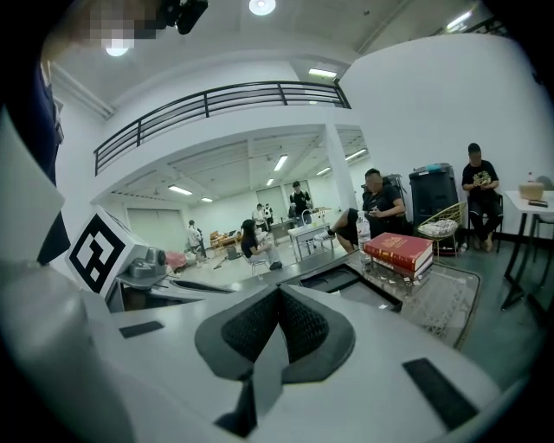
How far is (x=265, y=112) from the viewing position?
188.2 cm

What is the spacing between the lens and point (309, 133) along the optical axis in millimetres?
2845

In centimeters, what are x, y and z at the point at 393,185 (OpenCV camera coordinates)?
(129.6, -39.6, 116.4)

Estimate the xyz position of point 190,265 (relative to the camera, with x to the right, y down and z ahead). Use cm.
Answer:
(-320.9, 164.0, 415.9)

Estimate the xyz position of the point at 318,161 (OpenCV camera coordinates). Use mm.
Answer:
(1513, -2201, 4483)

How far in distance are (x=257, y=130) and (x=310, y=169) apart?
3.084 m

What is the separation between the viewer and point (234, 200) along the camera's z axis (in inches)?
181.57

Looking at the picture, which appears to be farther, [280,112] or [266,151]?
[266,151]

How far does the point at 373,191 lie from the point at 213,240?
4849 mm

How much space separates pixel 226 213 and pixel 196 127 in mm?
3203

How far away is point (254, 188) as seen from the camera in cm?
468.1

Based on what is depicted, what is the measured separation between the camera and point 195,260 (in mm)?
4173

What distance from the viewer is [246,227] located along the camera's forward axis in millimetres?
2154

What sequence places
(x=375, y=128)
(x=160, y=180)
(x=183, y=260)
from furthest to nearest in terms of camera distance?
1. (x=183, y=260)
2. (x=160, y=180)
3. (x=375, y=128)

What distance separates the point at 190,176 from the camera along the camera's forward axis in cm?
306.0

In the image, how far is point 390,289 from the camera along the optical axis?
33.8 centimetres

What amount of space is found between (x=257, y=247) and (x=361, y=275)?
1.888 meters

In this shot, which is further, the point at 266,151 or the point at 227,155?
the point at 266,151

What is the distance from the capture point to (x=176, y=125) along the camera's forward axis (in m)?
1.795

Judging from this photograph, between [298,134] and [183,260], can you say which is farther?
[183,260]

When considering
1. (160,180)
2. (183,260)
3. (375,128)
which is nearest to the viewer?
(375,128)

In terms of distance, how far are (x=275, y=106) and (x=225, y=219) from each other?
3.837 meters

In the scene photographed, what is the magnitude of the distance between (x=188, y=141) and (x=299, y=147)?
2949 millimetres
